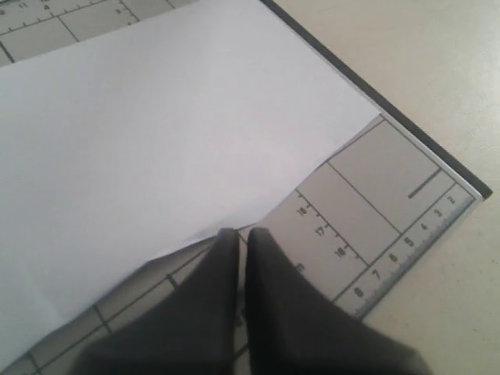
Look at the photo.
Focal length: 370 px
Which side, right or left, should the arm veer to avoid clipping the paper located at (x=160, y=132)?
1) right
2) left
1

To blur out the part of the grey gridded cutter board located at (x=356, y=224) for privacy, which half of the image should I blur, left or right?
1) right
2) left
1

